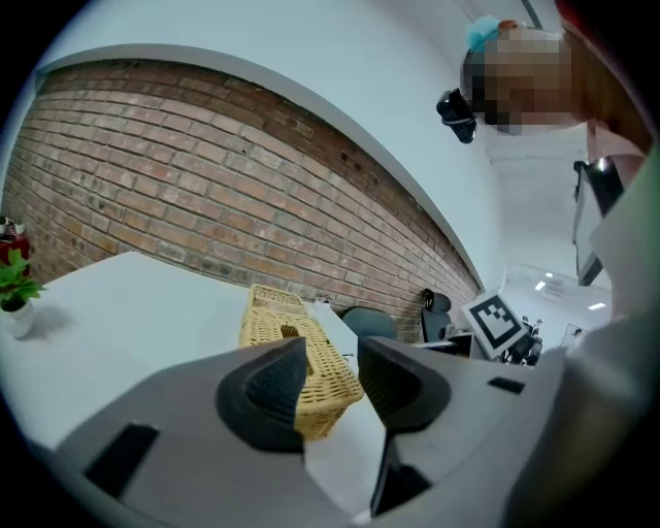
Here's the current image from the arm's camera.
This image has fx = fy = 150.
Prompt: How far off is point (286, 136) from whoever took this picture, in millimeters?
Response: ~450 mm

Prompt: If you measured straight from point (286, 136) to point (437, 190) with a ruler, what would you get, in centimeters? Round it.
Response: ~76 cm

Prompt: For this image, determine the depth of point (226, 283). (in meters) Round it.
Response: ~0.47 m

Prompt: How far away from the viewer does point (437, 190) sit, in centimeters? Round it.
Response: ~69 cm

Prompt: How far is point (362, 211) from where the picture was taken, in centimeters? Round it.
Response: ~66 cm

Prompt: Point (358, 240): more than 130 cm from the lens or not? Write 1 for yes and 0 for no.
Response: 0

